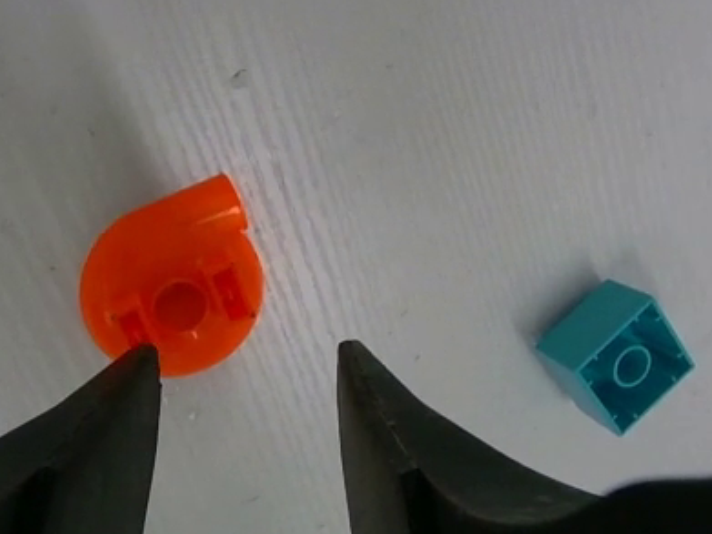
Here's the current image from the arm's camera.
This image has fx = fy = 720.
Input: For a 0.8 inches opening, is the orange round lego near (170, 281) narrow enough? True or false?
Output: False.
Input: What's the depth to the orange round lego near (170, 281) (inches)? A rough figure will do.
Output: Around 7 inches.
